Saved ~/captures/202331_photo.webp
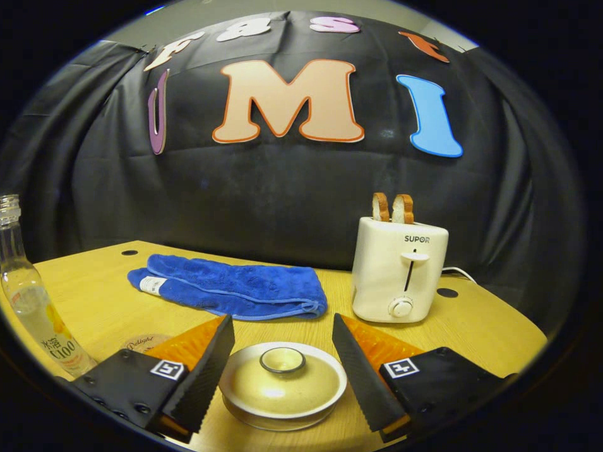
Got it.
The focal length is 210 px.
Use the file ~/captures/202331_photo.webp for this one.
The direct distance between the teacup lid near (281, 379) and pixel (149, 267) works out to 15.3 in.
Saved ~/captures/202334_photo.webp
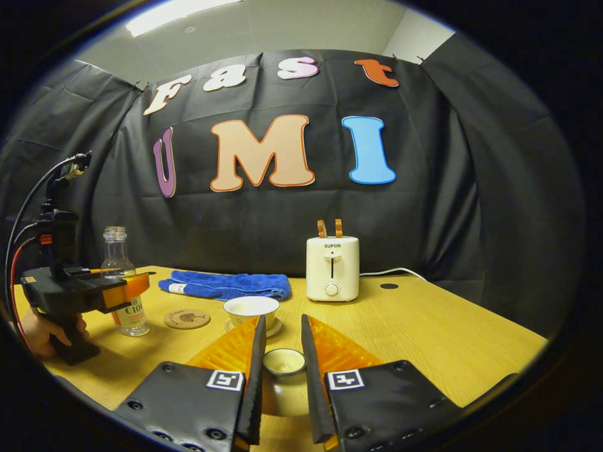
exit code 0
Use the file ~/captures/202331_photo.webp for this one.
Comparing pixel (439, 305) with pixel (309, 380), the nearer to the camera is pixel (309, 380).
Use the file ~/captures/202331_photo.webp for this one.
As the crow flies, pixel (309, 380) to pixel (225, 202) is 19.7 in.
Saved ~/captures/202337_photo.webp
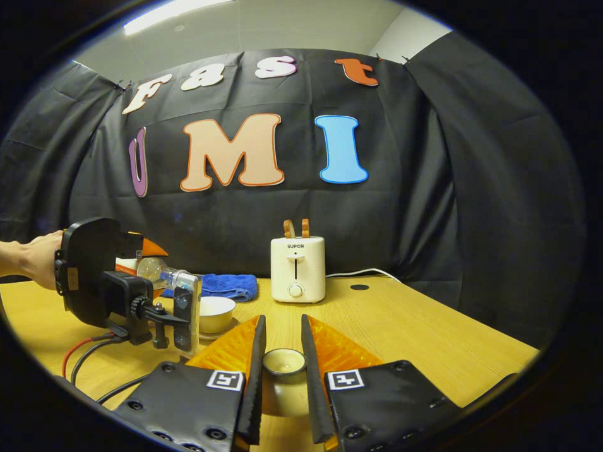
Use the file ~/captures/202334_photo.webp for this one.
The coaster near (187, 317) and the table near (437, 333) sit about 18.2 in from each other.
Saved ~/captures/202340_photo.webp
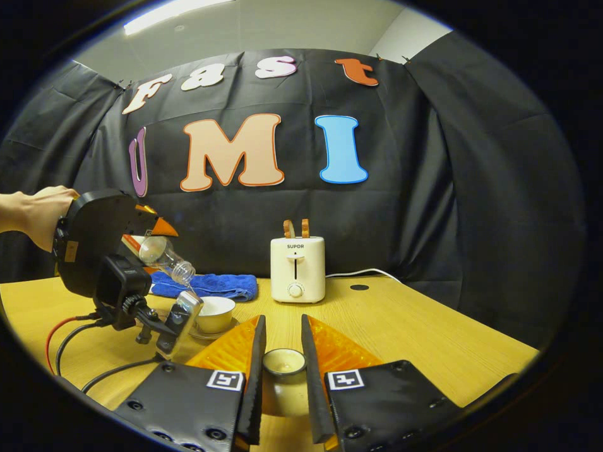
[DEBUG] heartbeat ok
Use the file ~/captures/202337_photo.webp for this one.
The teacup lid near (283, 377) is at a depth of 2.9 in.
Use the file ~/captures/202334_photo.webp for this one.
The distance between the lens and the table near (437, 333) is 9.1 in.
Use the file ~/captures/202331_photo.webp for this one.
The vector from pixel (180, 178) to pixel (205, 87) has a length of 13.5 in.
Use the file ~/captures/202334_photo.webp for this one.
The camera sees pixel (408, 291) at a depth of 18.7 in.
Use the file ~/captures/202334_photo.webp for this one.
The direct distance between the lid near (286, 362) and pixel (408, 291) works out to 20.0 in.
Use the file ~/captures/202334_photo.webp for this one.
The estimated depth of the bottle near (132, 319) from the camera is 7.7 in.
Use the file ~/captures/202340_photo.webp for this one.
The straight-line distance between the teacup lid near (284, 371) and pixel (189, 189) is 28.8 in.
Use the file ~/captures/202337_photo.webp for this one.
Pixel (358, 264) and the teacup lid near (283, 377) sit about 25.0 in from each other.
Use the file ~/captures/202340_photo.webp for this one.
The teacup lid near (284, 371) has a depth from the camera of 3.0 in.
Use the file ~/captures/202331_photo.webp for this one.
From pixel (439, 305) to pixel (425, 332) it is 4.5 in.
